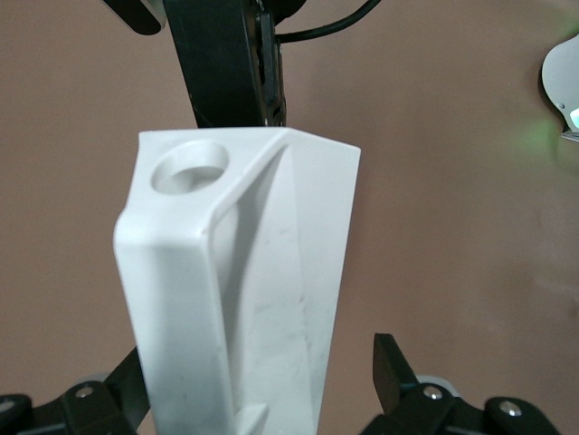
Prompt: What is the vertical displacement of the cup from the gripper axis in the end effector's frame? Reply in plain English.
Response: Nudge it 1.7 in up.

